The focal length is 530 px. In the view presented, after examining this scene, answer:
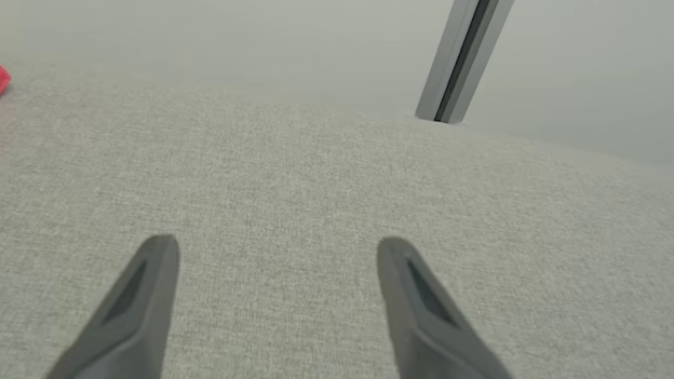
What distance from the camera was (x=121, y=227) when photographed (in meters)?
0.227

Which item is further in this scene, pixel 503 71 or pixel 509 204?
pixel 503 71

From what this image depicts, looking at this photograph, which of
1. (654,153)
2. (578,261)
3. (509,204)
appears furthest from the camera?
(654,153)

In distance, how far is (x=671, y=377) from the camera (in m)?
0.224

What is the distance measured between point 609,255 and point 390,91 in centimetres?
45.5

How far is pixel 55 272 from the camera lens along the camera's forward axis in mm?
198

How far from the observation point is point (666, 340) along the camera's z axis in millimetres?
243

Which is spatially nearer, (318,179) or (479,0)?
(318,179)

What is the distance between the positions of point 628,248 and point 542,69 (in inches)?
18.16

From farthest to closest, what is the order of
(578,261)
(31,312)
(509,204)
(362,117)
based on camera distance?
(362,117) → (509,204) → (578,261) → (31,312)

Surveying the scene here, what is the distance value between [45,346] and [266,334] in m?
0.077

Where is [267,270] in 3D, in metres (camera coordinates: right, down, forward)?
(-0.030, 0.035, 0.223)

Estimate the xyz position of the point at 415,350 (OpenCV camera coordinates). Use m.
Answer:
(0.012, 0.025, 0.081)

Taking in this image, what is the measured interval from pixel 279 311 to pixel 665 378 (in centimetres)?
16.3

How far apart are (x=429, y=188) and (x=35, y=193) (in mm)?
210

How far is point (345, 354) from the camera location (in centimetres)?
19.6

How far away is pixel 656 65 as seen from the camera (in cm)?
71.2

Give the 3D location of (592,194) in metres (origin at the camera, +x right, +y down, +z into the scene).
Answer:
(0.165, 0.004, 0.356)

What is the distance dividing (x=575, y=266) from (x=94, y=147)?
26.0cm

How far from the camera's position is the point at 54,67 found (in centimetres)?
36.3

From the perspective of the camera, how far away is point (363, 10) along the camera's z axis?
0.650 m

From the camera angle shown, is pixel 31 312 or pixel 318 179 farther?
pixel 318 179

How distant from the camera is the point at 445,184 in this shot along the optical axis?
0.324 metres
